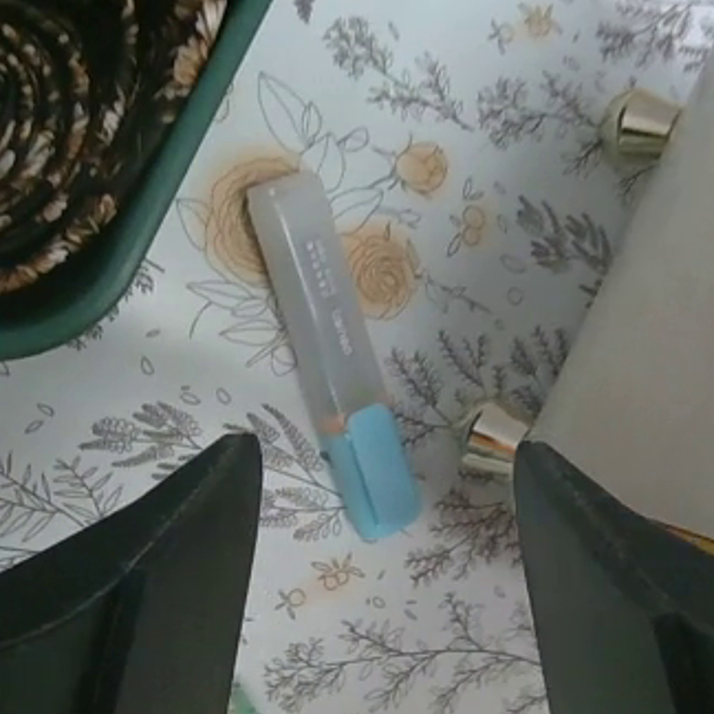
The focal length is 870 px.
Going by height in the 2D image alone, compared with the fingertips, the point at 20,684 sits lower.
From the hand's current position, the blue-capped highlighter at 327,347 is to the left.
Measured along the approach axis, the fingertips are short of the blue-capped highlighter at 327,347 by 8.7cm.
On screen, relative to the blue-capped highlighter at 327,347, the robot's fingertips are lower.
